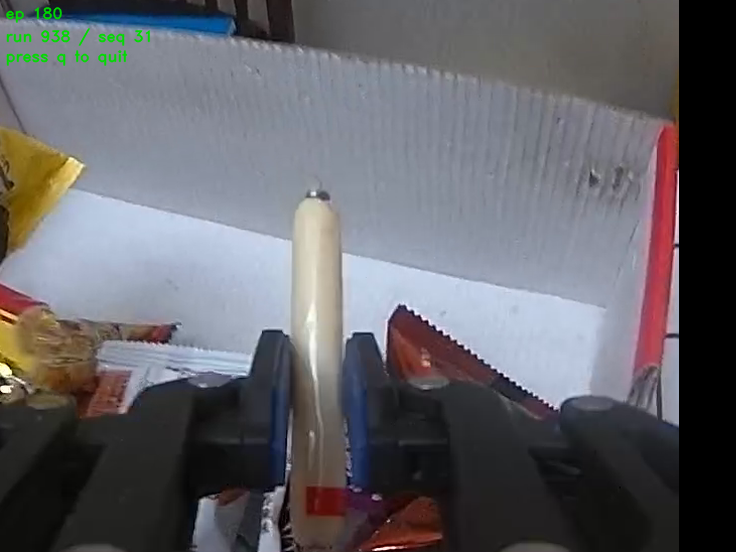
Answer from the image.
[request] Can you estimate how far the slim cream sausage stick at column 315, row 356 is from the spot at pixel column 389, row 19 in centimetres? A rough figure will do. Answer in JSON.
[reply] {"answer_cm": 102}
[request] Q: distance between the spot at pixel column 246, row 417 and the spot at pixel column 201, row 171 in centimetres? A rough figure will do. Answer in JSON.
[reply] {"answer_cm": 23}
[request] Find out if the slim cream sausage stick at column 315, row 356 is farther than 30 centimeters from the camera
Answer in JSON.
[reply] {"answer": false}
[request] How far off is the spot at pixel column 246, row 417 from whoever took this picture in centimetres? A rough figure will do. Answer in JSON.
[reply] {"answer_cm": 10}
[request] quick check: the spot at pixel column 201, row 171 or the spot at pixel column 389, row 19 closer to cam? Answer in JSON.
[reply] {"answer": "spot at pixel column 201, row 171"}
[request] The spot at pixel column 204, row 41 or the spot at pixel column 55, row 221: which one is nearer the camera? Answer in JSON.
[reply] {"answer": "spot at pixel column 204, row 41"}
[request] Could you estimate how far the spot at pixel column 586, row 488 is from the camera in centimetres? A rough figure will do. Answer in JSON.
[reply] {"answer_cm": 8}
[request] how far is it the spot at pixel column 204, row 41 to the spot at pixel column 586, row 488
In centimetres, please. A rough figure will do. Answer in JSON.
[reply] {"answer_cm": 22}
